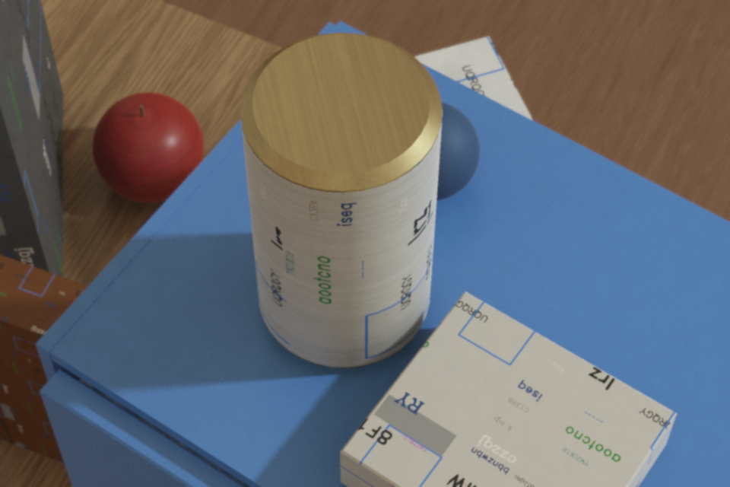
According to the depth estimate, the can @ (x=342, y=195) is 51.2cm from the camera.
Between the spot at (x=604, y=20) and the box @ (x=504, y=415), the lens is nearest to the box @ (x=504, y=415).
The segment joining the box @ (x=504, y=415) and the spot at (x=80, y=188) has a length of 65.3cm.
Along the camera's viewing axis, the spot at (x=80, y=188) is 116.2cm out.
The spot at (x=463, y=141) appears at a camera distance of 62.6cm.
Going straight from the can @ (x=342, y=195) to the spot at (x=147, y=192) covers 62.2cm.
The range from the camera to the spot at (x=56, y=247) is 110.3cm.
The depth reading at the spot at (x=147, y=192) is 111.6cm.
